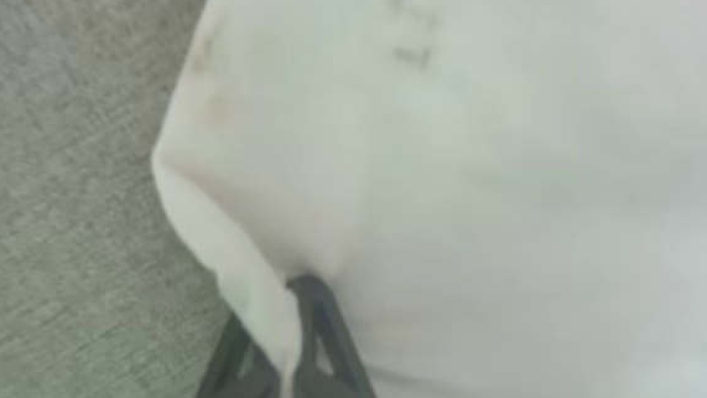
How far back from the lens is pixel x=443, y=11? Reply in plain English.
Relative to the camera, pixel x=443, y=11 sits at a depth of 3.6 in.

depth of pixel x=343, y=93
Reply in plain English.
The estimated depth of pixel x=343, y=93 from the camera is 3.6 in.

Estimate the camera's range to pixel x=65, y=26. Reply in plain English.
In camera coordinates, pixel x=65, y=26 has a depth of 3.5 in.

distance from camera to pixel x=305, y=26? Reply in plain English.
Pixel x=305, y=26 sits 3.6 in from the camera.

